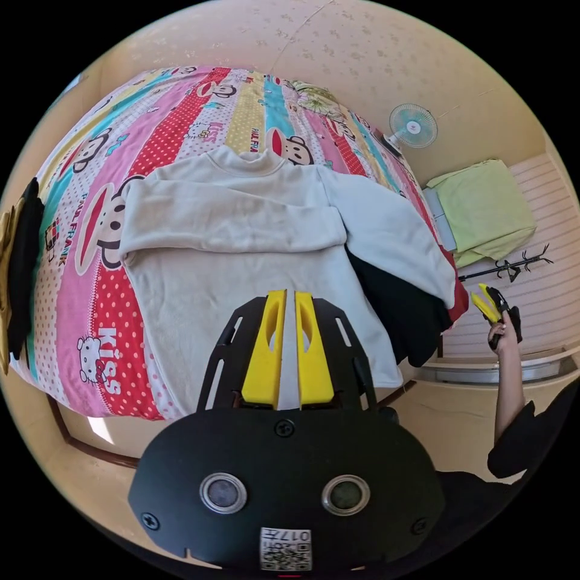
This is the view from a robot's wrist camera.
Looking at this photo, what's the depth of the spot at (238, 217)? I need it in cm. 26.5
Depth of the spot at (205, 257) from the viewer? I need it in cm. 23.7
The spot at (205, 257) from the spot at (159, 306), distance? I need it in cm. 10.0
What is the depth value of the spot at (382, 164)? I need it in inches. 26.3
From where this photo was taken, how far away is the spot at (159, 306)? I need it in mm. 194
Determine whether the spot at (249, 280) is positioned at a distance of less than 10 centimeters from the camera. No
